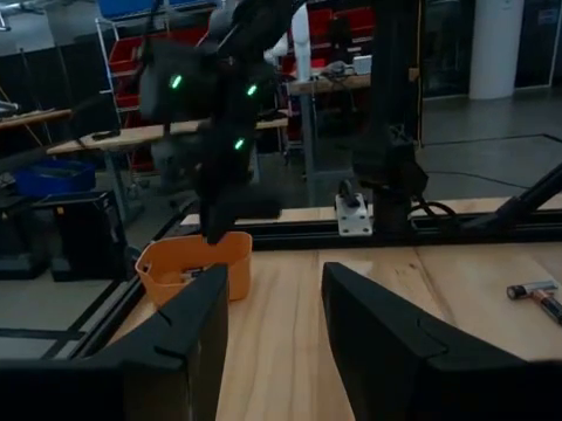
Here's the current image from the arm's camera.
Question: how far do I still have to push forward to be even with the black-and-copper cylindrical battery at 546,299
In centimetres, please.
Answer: 25.1

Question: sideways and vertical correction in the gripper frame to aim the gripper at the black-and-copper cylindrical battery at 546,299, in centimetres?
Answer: right: 31.9, then down: 16.8

